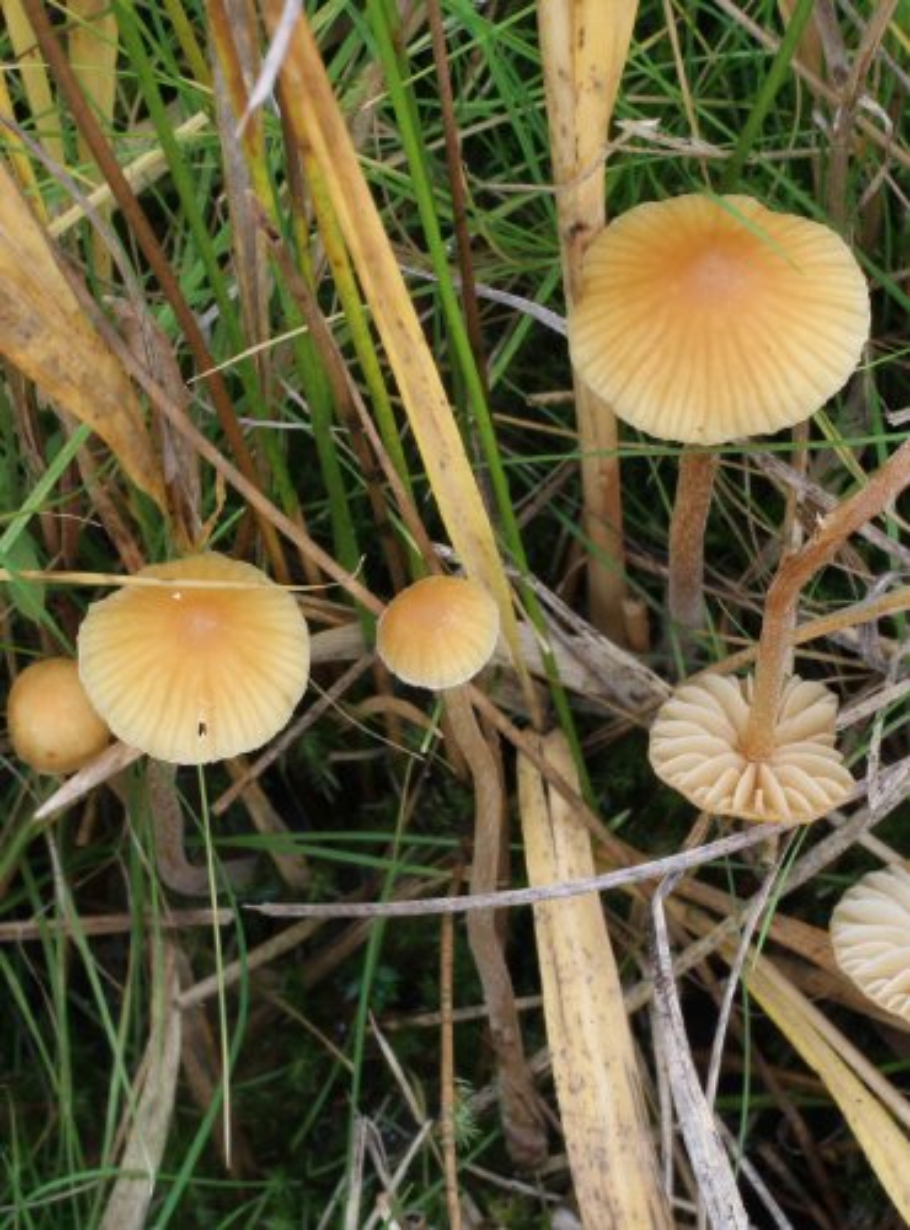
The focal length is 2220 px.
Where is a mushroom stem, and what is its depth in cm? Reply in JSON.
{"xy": [488, 943], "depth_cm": 19.9}
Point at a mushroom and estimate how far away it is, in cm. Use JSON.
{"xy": [446, 660], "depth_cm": 17.5}
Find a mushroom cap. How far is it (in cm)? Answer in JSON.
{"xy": [716, 318], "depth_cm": 17.6}
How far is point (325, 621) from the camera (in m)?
0.210
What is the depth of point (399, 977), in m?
0.223
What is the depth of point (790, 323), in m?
0.175
